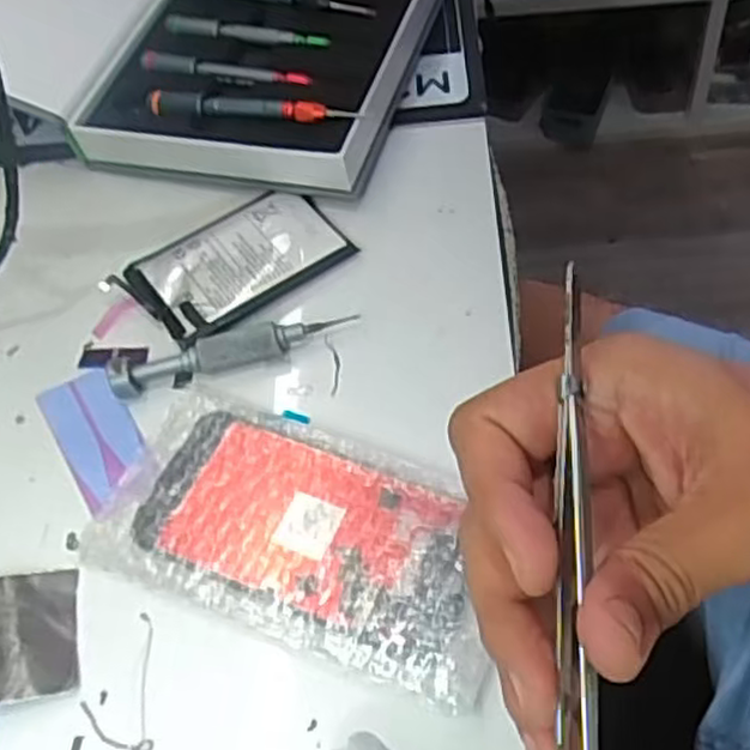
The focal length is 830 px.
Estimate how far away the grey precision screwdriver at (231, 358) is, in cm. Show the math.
Opposite edges: (109, 382), (359, 318)
Physical size across the line of sight: about 11.6 cm
Size in the image = sqrt((359 - 109)^2 + (382 - 318)^2) = 258 px
Distance from the camera = focal length * physical size / size in the image = 830 * 11.6 / 258 = 37.3 cm
